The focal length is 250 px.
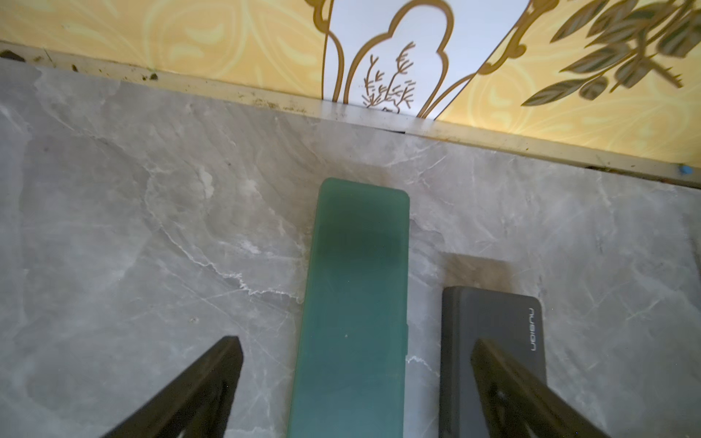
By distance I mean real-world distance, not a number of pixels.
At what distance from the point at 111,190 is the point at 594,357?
40.1 centimetres

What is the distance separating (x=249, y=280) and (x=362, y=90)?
0.594 ft

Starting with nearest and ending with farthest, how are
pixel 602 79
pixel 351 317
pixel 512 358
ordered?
pixel 512 358 < pixel 351 317 < pixel 602 79

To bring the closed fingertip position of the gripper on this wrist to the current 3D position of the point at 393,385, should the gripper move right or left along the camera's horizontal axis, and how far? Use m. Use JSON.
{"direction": "right", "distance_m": 0.025}

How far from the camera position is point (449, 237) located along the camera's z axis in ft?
0.696

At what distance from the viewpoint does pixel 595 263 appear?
234 mm

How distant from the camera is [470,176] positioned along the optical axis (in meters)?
0.231

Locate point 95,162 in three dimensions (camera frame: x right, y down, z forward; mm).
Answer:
(-183, -33, 173)

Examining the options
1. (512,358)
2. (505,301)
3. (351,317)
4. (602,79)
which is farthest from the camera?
(602,79)

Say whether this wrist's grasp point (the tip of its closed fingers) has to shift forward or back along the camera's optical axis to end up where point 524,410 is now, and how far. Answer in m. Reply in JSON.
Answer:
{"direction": "back", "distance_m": 0.027}

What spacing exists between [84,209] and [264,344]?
0.148 meters

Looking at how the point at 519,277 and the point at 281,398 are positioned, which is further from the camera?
the point at 519,277

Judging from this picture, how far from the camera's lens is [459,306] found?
0.175 metres

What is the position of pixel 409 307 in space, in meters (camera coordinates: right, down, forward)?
(0.044, 0.069, 0.192)

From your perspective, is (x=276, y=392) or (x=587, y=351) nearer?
(x=276, y=392)

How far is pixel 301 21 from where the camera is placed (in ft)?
0.563

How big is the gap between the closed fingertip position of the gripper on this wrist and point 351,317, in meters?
0.065

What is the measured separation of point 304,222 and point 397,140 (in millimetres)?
110

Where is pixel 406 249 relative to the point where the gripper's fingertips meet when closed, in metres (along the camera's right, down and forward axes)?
(0.038, -0.026, 0.080)

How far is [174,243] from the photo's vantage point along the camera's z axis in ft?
0.559

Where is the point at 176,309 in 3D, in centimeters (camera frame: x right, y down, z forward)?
(-11.7, 6.0, 16.2)

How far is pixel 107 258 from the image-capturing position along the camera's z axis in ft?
0.527

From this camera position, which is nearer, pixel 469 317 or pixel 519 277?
pixel 469 317

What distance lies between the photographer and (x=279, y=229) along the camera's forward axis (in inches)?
7.35

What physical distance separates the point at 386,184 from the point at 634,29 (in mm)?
194

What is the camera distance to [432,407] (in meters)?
0.178

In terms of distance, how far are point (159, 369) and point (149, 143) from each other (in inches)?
5.77
